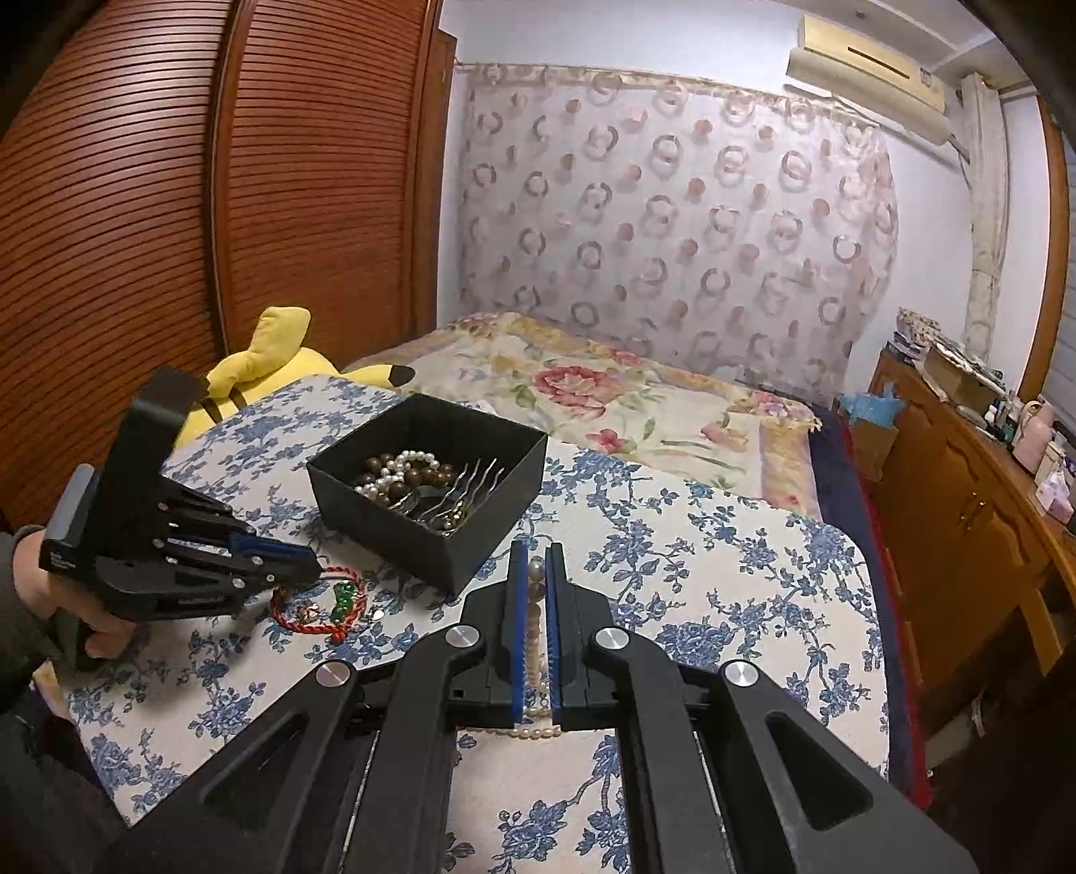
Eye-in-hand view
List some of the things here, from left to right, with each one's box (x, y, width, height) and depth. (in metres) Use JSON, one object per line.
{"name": "floral blanket", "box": [69, 376, 820, 498], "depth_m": 0.275}
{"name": "yellow plush toy", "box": [176, 307, 238, 141], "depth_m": 0.637}
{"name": "red braided bracelet", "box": [270, 566, 98, 79], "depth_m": 0.239}
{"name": "black box", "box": [307, 394, 240, 201], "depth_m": 0.342}
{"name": "floral blanket", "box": [367, 313, 453, 205], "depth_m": 1.159}
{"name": "patterned curtain", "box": [460, 64, 438, 336], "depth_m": 1.625}
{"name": "cardboard box", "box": [849, 419, 49, 63], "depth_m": 1.316}

